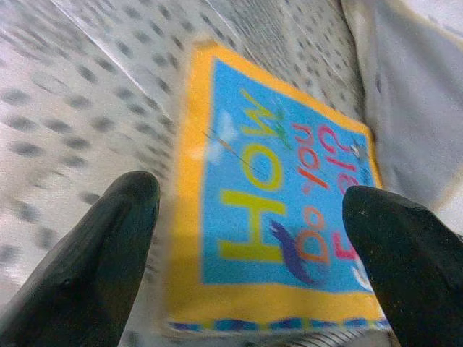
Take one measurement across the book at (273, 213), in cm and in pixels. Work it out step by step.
Physical size ≈ 15.0 cm
Edge pixels: (270, 75), (277, 329)
Size in pixels = √((277 − 270)² + (329 − 75)²) = 254 px
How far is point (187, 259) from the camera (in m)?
0.124
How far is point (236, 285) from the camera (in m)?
0.131
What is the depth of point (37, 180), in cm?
10.9
